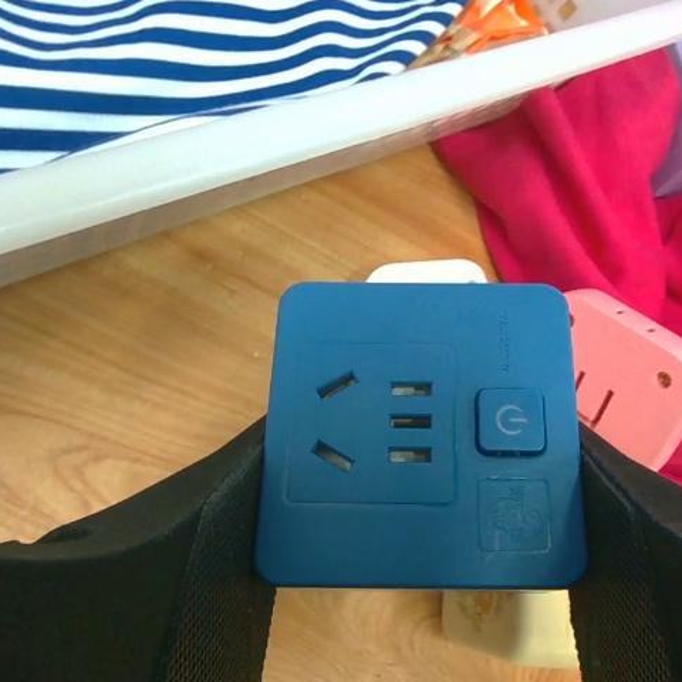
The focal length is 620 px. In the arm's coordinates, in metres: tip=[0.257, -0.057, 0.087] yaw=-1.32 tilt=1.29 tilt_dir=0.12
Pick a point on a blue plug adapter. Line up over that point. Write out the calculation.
Blue plug adapter: pixel (424, 444)
Spot straight below the gripper: (425, 423)
Gap right in the image ≈ -0.014 m
Gap up in the image ≈ -0.013 m
Image right, in the arm's axes = (cos(yaw), sin(yaw)) = (cos(-1.32), sin(-1.32)) = (0.248, -0.969)
Image up, in the arm's axes = (-sin(yaw), cos(yaw)) = (0.969, 0.248)
Move = gap right × image right + gap up × image up = -0.014 × (0.248, -0.969) + (-0.013) × (0.969, 0.248) = (-0.016, 0.010) m
New position = tip + move = (0.257, -0.057) + (-0.016, 0.010) = (0.241, -0.047) m
Distance to move = √((-0.016)² + 0.010²) = 0.019 m
Lined up to begin with (within 0.02 m)? 0.019 < 0.02, so yes
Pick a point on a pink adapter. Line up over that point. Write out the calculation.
Pink adapter: pixel (641, 368)
Spot straight below the gripper: (425, 423)
Gap right in the image ≈ 0.085 m
Gap up in the image ≈ 0.034 m
Image right, in the arm's axes = (cos(yaw), sin(yaw)) = (cos(-1.32), sin(-1.32)) = (0.248, -0.969)
Image up, in the arm's axes = (-sin(yaw), cos(yaw)) = (0.969, 0.248)
Move = gap right × image right + gap up × image up = 0.085 × (0.248, -0.969) + 0.034 × (0.969, 0.248) = (0.054, -0.074) m
New position = tip + move = (0.257, -0.057) + (0.054, -0.074) = (0.311, -0.131) m
Distance to move = √(0.054² + (-0.074)²) = 0.092 m
Lined up to begin with (within 0.02 m)? 0.092 ≥ 0.02, so no
